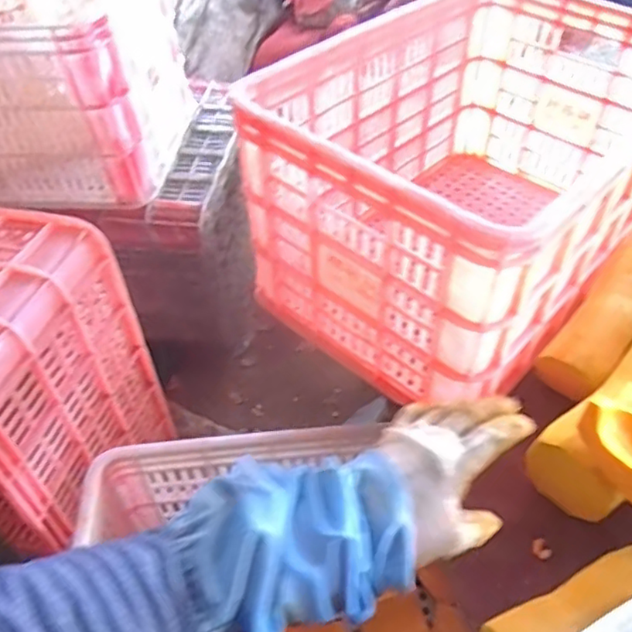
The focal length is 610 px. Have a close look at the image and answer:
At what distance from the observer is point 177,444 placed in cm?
76.3

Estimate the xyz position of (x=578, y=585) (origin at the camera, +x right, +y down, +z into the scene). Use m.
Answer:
(0.218, 0.225, 0.491)

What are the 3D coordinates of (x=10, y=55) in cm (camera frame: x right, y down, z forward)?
(-40.2, -34.4, 83.9)

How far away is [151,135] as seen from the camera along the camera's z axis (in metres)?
0.985

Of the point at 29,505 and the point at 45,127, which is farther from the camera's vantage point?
the point at 45,127

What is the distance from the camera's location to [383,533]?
38.8cm

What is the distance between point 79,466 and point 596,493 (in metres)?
0.594

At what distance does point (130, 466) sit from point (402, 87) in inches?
23.93

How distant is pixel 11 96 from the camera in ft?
2.971

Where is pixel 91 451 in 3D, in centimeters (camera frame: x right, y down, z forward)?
(-28.5, 17.3, 79.1)

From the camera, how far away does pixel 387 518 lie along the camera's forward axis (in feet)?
1.280

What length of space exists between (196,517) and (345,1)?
1674 millimetres

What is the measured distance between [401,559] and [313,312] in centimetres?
38.6

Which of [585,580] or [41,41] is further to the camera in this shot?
[41,41]

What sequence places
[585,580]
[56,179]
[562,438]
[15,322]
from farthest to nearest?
1. [56,179]
2. [15,322]
3. [562,438]
4. [585,580]

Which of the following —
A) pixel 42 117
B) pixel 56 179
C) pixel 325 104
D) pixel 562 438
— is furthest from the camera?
pixel 56 179

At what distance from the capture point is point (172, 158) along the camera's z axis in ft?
3.619

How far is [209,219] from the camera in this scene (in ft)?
3.429

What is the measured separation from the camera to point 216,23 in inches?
69.65

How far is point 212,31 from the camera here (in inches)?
68.79

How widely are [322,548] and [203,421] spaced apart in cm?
75.4

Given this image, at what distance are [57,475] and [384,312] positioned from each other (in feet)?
1.411

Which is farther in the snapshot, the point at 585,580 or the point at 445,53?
the point at 445,53
